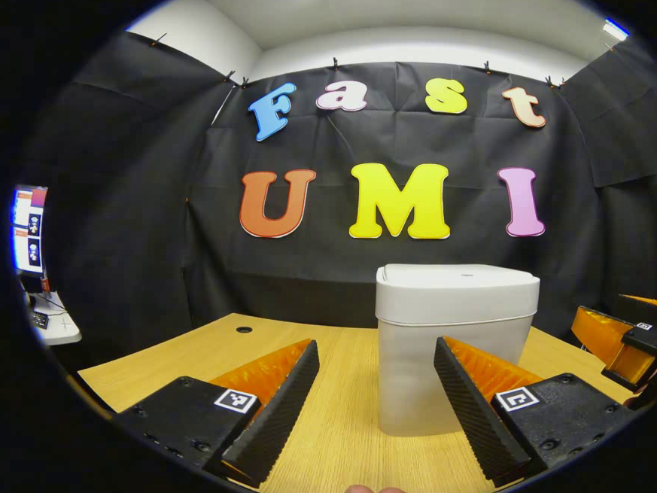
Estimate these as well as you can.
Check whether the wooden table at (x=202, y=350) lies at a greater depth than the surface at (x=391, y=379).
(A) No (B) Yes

(B)

